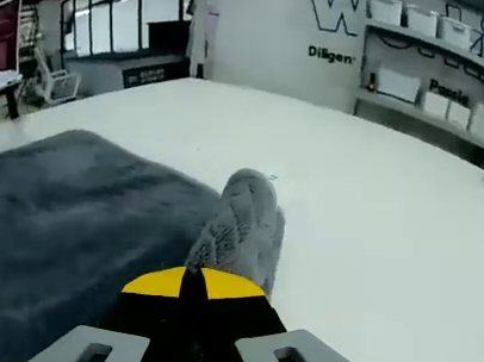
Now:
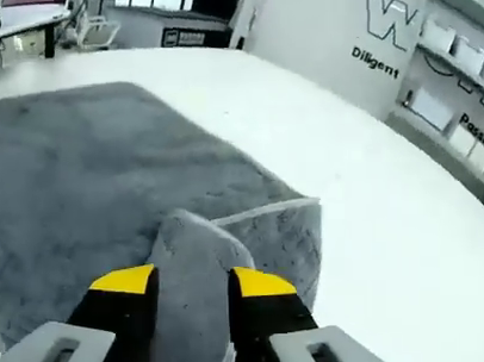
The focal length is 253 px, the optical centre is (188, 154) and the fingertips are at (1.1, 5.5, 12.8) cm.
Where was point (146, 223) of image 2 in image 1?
[95, 244]
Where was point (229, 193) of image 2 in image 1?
[161, 208]
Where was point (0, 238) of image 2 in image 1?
out of view
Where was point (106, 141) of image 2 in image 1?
[60, 182]
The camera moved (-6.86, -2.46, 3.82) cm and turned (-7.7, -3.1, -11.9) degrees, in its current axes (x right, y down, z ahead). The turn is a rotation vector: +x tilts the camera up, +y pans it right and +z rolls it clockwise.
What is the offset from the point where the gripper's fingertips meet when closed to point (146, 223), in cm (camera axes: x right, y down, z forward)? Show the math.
In image 1: (95, 244)
Lens distortion: too large to triangulate
Depth ≈ 22.7 cm
Right of the camera ≈ -3.9 cm
Down from the camera ≈ 6.4 cm
From the fingertips = (right, down, depth) - fingertips = (-3.9, 6.4, 22.7) - (1.1, 5.5, 12.8) = (-5.0, 0.9, 9.9) cm
Between the fingers? no
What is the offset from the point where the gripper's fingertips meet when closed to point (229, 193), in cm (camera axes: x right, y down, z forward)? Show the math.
In image 1: (161, 208)
Lens distortion: small
Corrected for the turn = (161, 208) rotated by (7.7, 3.1, 11.9) degrees = (168, 168)
Parallax in x = 168 - 229 = -61 px
Pixels from centre = 168 - 188 = -20 px
Depth = (focal length · move right - pixels from centre · move ahead) / parallax = (253 · (-6.86) - (-20) · 3.82) / (-61) = (-1735.58 - (-76.4)) / (-61) = -1659.18 / (-61) = 27.2 cm
Right of the camera = (x - centre x) · depth / focal length = (229 - 188) · 27.2 / 253 = 4.4 cm
Down from the camera = (y - centre y) · depth / focal length = (193 - 154) · 27.2 / 253 = 4.2 cm
From the fingertips = (right, down, depth) - fingertips = (4.4, 4.2, 27.2) - (1.1, 5.5, 12.8) = (3.3, -1.3, 14.4) cm
Between the fingers? no
